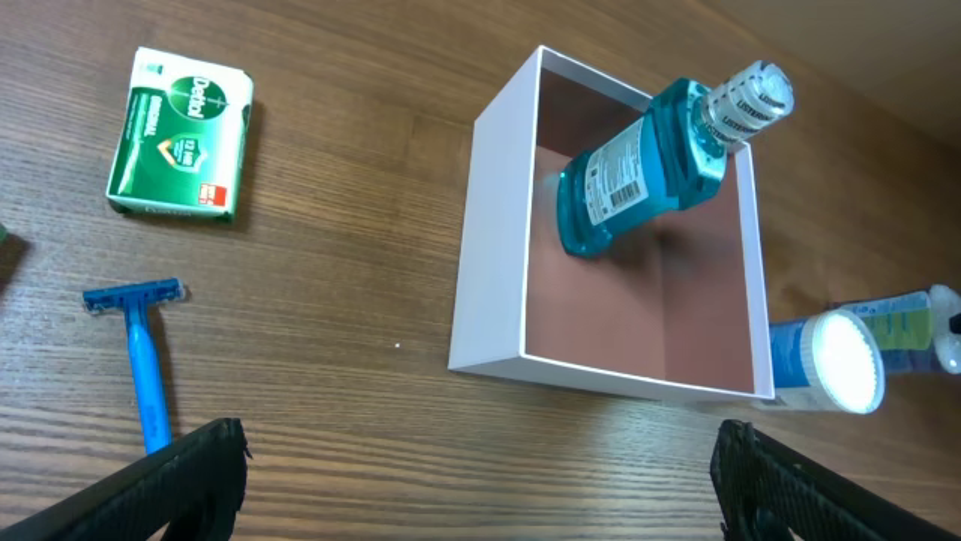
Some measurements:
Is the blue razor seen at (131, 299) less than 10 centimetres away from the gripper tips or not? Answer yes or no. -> no
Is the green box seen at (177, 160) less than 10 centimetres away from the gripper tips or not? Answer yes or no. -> no
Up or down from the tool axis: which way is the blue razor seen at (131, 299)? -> down
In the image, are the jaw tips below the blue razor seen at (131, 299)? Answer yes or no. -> yes
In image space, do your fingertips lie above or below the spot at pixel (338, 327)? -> below
